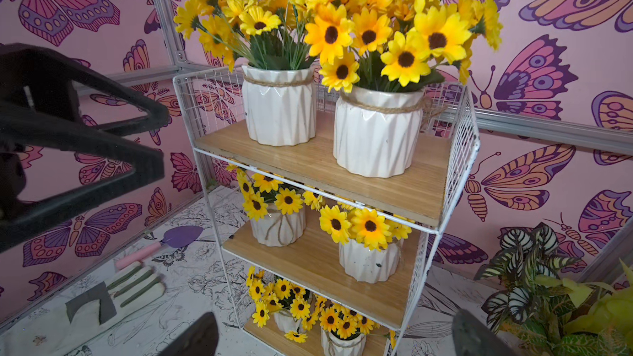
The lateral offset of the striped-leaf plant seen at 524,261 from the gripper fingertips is 30 cm to the right.
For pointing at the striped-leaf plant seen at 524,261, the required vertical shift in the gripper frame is down.
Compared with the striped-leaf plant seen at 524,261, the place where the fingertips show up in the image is lower.
